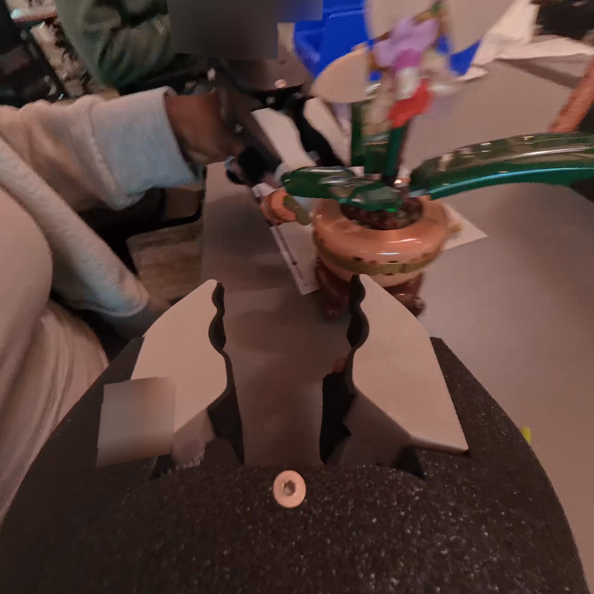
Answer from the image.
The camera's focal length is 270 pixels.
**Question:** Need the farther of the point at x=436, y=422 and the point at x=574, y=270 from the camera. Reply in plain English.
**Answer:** The farther one is the point at x=574, y=270.

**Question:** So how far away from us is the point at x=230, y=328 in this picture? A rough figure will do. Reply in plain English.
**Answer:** 20cm, roughly.

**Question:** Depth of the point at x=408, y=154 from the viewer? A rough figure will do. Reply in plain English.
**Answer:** It's roughly 35cm from the lens.

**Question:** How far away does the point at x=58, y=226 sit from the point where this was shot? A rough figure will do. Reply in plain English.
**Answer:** Close to 21cm.

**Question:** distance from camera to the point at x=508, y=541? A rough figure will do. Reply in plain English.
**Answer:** Roughly 5cm.

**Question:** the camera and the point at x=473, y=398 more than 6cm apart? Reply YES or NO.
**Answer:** YES

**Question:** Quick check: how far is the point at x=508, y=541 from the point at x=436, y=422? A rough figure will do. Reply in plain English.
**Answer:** That's roughly 2cm.

